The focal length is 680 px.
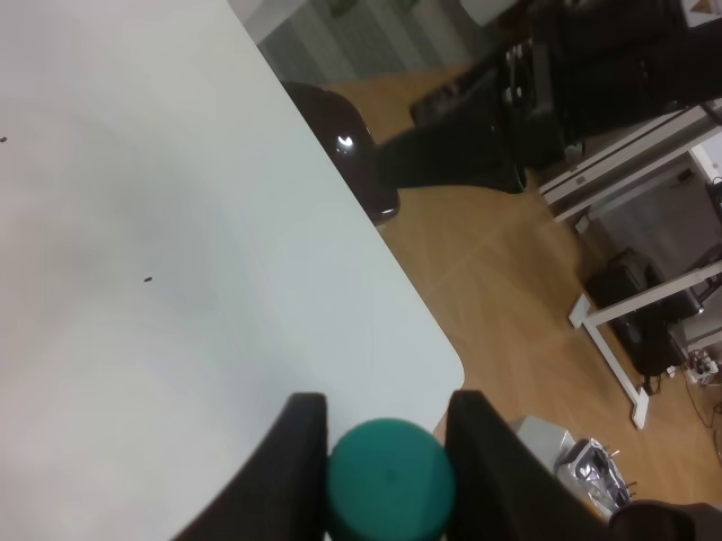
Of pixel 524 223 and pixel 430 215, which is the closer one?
pixel 430 215

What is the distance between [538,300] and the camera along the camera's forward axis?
2382mm

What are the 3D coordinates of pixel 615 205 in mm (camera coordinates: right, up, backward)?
(1177, 325, -3260)

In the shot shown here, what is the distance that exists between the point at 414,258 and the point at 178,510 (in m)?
1.655

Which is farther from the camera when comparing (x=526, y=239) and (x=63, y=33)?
(x=526, y=239)

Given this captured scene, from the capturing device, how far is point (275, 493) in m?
0.083

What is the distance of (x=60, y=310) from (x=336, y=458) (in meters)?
0.241

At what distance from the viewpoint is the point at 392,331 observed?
0.462 meters

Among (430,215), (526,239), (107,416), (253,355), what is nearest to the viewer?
(107,416)

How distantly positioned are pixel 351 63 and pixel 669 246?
187.7 centimetres

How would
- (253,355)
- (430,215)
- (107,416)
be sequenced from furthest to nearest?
1. (430,215)
2. (253,355)
3. (107,416)

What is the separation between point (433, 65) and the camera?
8.282 feet

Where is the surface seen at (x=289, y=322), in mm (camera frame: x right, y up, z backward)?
(-45, -28, -396)

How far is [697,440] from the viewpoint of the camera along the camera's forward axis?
114.67 inches

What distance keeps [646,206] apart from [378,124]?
5.628ft

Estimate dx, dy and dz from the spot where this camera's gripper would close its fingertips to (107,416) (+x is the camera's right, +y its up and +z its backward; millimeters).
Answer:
(-114, -30, -170)

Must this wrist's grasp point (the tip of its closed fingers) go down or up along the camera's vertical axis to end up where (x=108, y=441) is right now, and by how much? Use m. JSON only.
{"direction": "down", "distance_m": 0.040}

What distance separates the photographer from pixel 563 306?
2515 mm

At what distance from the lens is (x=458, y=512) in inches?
3.54

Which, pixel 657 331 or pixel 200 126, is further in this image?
pixel 657 331

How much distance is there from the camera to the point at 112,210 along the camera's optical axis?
0.345m

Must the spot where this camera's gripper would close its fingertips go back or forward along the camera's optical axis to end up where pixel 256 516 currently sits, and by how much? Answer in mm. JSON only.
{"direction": "back", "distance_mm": 46}

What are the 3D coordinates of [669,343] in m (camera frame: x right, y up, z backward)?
(1.285, -0.293, -2.929)

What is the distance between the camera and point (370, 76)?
2156 mm

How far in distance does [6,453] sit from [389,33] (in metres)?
2.340

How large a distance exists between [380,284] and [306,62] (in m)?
1.581

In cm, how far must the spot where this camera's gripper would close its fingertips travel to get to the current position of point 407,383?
33.0
